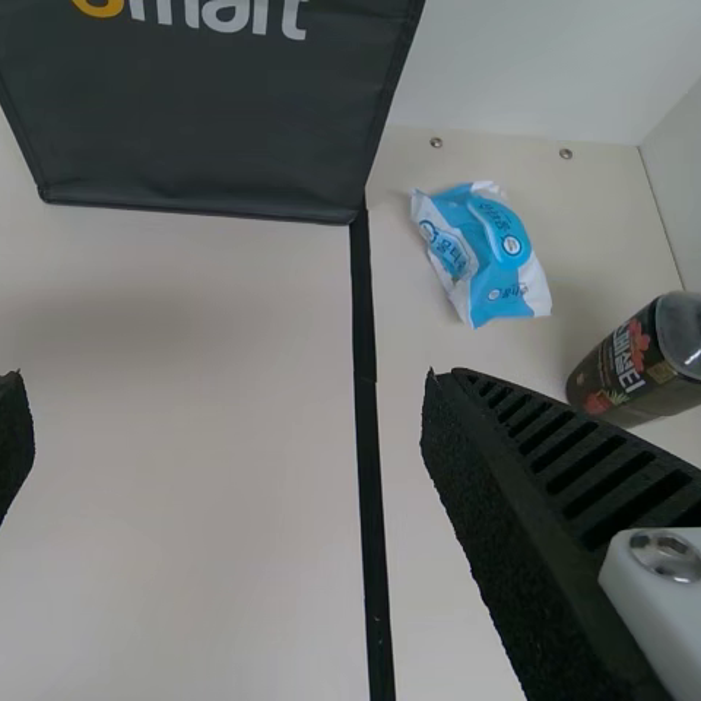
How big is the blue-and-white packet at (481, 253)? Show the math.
Physical size ≈ 12.7 cm
Endpoints: (453, 187), (508, 316)
Size in pixels = √((508 − 453)² + (316 − 187)²) = 140 px
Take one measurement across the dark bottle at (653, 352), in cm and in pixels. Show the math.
Physical size ≈ 7.9 cm
Endpoints: (641, 310), (672, 414)
Size in pixels = √((672 − 641)² + (414 − 310)²) = 109 px
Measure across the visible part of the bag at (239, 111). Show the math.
Physical size ≈ 29.3 cm
Endpoints: (5, 111), (387, 111)
Size in pixels = 387 − 5 = 382 px
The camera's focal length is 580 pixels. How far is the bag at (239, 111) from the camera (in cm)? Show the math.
Distance from the camera = focal length × physical size ÷ size in pixels = 580 × 29.3 ÷ 382 = 44.5 cm
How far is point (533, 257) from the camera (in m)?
0.470
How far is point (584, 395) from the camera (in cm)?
45.1
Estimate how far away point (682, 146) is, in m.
0.549
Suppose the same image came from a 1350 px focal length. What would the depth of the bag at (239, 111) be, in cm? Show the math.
Distance from the camera = focal length × physical size ÷ size in pixels = 1350 × 29.3 ÷ 382 = 103.5 cm
